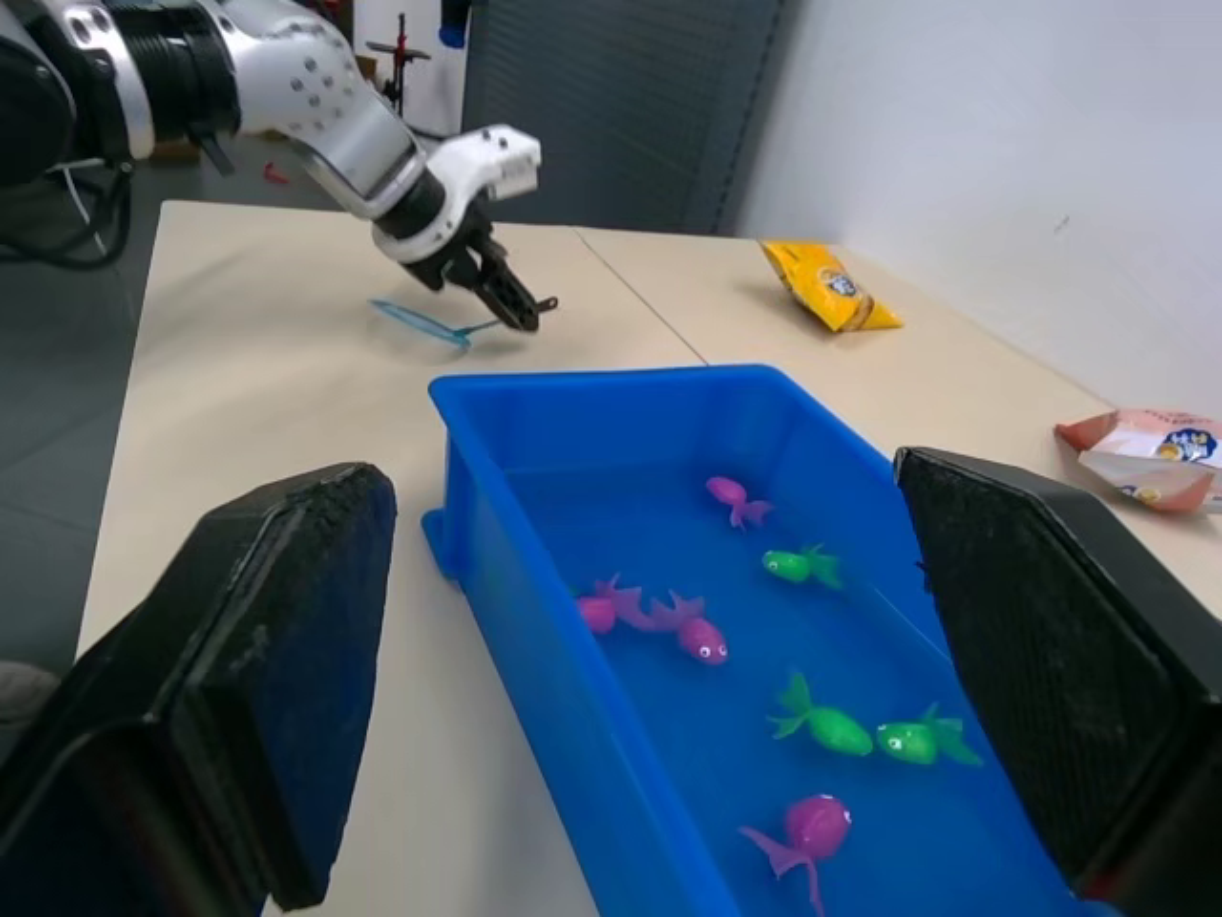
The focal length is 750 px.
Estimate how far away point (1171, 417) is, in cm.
50.3
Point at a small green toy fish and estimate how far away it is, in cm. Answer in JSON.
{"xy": [833, 726], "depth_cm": 26.8}
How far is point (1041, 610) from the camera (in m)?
0.069
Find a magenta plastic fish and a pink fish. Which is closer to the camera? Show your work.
Magenta plastic fish: pixel (816, 822), depth ~ 23.3 cm
Pink fish: pixel (722, 488), depth ~ 38.3 cm
Depths: 23.3 < 38.3
Closer to the camera: magenta plastic fish
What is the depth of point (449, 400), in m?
0.295
